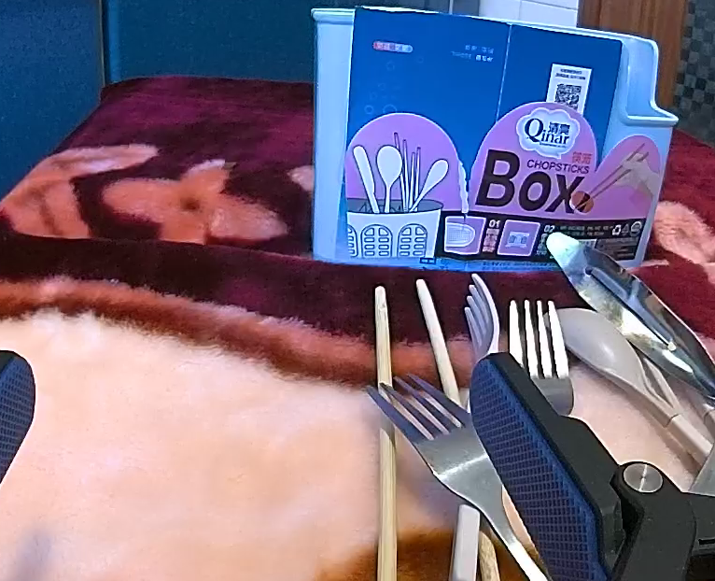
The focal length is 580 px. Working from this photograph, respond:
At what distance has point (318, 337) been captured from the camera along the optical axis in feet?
0.704

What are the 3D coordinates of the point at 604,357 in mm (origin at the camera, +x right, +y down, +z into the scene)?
(98, 29, 214)

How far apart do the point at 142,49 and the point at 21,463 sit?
1.972 ft

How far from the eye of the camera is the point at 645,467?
0.083 meters

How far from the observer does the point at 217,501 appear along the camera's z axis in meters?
0.154

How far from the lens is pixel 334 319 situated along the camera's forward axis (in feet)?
0.735

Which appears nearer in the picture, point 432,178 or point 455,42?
point 455,42

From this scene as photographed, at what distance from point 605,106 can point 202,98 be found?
35.5 cm

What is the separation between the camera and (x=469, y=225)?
26.3cm

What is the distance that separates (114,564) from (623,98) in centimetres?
26.9

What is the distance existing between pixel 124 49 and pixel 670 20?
134.6 cm

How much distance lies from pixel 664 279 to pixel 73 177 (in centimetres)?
34.2

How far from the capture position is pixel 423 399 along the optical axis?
18.2 centimetres

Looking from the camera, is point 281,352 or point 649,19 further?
point 649,19

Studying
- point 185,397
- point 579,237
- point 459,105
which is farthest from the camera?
point 579,237

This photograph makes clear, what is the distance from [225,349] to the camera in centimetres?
20.5

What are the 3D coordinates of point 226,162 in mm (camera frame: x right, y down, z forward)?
(-83, -81, 355)

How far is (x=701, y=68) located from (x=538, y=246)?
1394 millimetres

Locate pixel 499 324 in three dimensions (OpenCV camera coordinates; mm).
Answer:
(59, 15, 233)

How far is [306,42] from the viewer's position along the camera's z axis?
0.883 metres

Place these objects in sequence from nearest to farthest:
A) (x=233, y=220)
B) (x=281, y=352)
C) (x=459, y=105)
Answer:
(x=281, y=352)
(x=459, y=105)
(x=233, y=220)

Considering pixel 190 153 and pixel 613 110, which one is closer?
pixel 613 110

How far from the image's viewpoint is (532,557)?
0.467 ft
